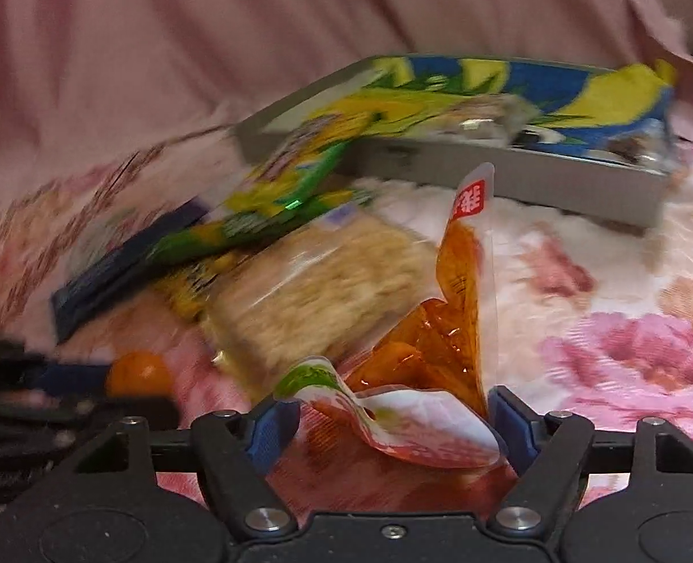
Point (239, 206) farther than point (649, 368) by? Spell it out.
Eleven centimetres.

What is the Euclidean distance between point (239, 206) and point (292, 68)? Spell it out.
Thirty-five centimetres.

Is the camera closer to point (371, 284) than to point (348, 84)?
Yes.

